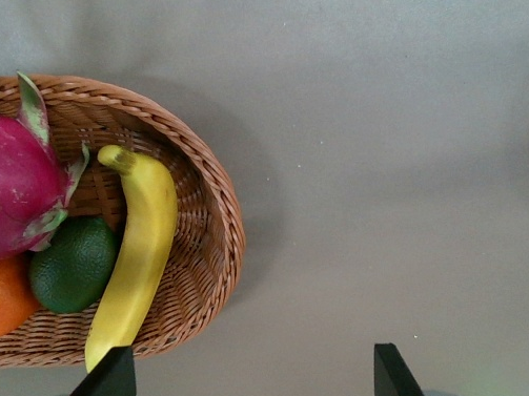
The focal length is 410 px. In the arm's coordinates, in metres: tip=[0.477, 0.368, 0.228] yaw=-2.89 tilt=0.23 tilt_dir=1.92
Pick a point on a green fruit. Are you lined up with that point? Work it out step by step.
Green fruit: pixel (69, 274)
Going straight down, the gripper lands at: (261, 185)
Error right in the picture ≈ -0.153 m
Error up in the picture ≈ -0.049 m
Picture right, in the arm's axes = (cos(yaw), sin(yaw)) = (cos(-2.89), sin(-2.89)) = (-0.969, -0.249)
Picture up, in the arm's axes = (-sin(yaw), cos(yaw)) = (0.249, -0.969)
Move = error right · picture right + error up · picture up = -0.153 · (-0.969, -0.249) + (-0.049) · (0.249, -0.969) = (0.136, 0.086) m
Target = tip + move = (0.477, 0.368) + (0.136, 0.086) = (0.613, 0.454) m
Length of the move = √(0.136² + 0.086²) = 0.161 m
Lined up (within 0.02 m)? 0.161 ≥ 0.02, so no
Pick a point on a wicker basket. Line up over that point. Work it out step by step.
Wicker basket: pixel (97, 112)
Going straight down, the gripper lands at: (261, 185)
Error right in the picture ≈ -0.125 m
Error up in the picture ≈ 0.073 m
Picture right, in the arm's axes = (cos(yaw), sin(yaw)) = (cos(-2.89), sin(-2.89)) = (-0.969, -0.249)
Picture up, in the arm's axes = (-sin(yaw), cos(yaw)) = (0.249, -0.969)
Move = error right · picture right + error up · picture up = -0.125 · (-0.969, -0.249) + 0.073 · (0.249, -0.969) = (0.139, -0.040) m
Target = tip + move = (0.477, 0.368) + (0.139, -0.040) = (0.616, 0.328) m
Length of the move = √(0.139² + (-0.040)²) = 0.145 m
Lined up to begin with (within 0.02 m)? 0.145 ≥ 0.02, so no
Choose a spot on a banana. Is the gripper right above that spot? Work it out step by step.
Banana: pixel (148, 186)
Going straight down, the gripper lands at: (261, 185)
Error right in the picture ≈ -0.085 m
Error up in the picture ≈ 0.021 m
Picture right, in the arm's axes = (cos(yaw), sin(yaw)) = (cos(-2.89), sin(-2.89)) = (-0.969, -0.249)
Picture up, in the arm's axes = (-sin(yaw), cos(yaw)) = (0.249, -0.969)
Move = error right · picture right + error up · picture up = -0.085 · (-0.969, -0.249) + 0.021 · (0.249, -0.969) = (0.088, 0.001) m
Target = tip + move = (0.477, 0.368) + (0.088, 0.001) = (0.565, 0.369) m
Length of the move = √(0.088² + 0.001²) = 0.088 m
Lined up (within 0.02 m)? 0.088 ≥ 0.02, so no
